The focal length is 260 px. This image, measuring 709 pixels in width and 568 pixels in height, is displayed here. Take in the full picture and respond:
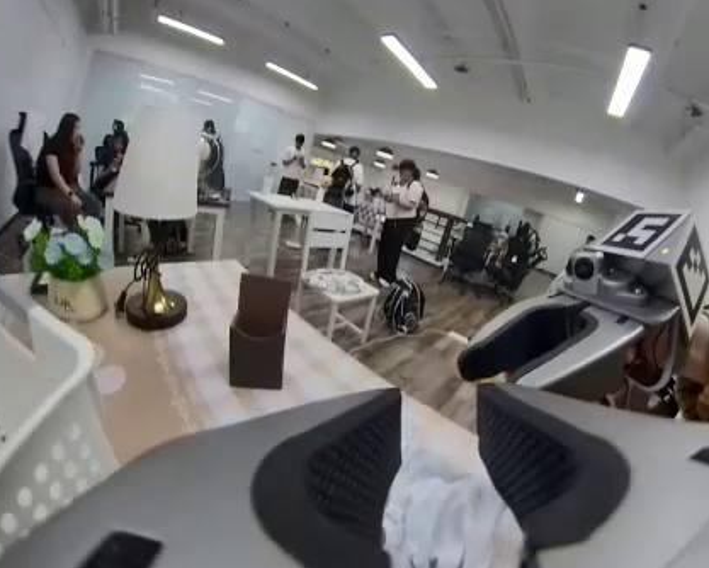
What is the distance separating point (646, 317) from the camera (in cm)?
8.8

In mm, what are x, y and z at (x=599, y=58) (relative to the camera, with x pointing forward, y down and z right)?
(1307, -2554, 2496)

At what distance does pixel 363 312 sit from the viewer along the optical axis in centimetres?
237.7

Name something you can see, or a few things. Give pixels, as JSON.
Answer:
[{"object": "cloth", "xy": [444, 538]}]

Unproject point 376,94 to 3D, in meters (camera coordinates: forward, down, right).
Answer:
(4.859, -4.180, 0.252)

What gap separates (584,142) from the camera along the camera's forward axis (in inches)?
99.96

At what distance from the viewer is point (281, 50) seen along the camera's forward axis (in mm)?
4449

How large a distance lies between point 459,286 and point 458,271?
1.357 ft

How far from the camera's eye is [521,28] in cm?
160.8

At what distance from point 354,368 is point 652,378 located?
0.467m

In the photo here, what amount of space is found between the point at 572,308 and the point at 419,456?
311 mm

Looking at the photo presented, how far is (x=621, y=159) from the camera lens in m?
2.189

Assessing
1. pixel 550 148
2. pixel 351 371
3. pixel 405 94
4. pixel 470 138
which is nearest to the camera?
pixel 351 371

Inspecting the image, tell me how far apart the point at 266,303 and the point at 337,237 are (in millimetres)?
1495

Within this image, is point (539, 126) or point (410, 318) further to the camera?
point (539, 126)

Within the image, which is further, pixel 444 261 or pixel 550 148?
pixel 444 261

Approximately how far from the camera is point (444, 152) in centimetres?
417.1

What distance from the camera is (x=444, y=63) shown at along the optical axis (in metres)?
3.199
